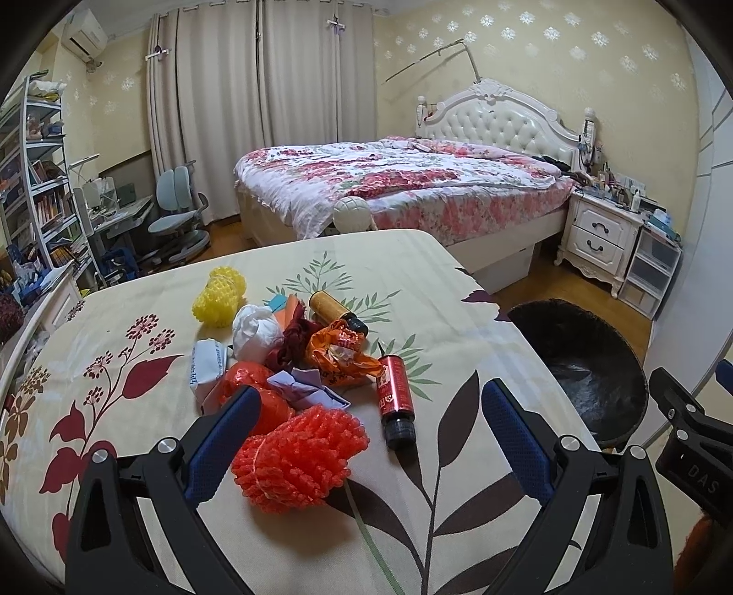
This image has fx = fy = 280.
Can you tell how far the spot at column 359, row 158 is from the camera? Maybe 124.5 cm.
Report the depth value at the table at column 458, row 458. That's 16.5 cm.
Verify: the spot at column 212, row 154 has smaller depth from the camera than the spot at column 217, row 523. Nope
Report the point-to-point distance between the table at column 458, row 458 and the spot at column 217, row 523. Around 16.9 cm, point to point.
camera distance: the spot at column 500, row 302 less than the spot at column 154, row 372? Nope
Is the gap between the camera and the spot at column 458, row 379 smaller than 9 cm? Nope
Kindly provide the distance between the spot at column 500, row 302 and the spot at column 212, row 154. approx 275.4 cm
